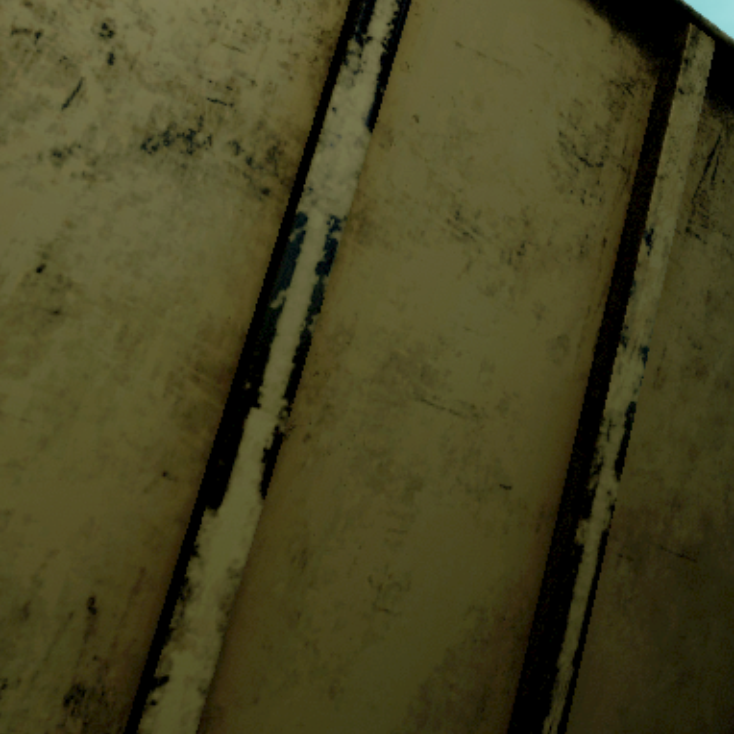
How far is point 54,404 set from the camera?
1.29 metres

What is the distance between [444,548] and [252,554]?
584mm

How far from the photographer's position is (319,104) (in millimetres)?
1513

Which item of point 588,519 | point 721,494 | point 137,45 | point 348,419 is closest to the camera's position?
point 137,45

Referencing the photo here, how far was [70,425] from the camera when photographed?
132cm

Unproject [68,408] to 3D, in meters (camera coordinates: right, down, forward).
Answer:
(-0.66, 0.09, 1.31)

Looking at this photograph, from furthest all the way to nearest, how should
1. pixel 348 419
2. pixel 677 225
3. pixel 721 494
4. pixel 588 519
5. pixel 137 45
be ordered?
pixel 721 494
pixel 677 225
pixel 588 519
pixel 348 419
pixel 137 45

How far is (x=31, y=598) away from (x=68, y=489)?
24 centimetres

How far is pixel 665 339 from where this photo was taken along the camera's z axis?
2266mm

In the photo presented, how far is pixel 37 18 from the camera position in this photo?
117cm

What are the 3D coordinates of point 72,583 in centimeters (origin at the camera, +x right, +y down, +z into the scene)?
(-66, 47, 136)

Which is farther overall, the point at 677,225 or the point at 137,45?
the point at 677,225

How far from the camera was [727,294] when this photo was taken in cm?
241

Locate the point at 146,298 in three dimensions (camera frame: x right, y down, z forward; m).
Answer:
(-0.51, -0.16, 1.36)

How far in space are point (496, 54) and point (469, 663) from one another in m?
1.79

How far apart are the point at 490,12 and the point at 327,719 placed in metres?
2.02

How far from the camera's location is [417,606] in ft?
6.04

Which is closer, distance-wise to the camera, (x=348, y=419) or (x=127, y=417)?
(x=127, y=417)

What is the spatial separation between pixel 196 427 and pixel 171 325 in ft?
0.83

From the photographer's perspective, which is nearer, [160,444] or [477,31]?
[160,444]

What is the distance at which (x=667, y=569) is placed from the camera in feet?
7.75

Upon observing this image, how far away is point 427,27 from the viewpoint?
166 centimetres

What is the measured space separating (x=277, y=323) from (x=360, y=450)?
0.45 meters
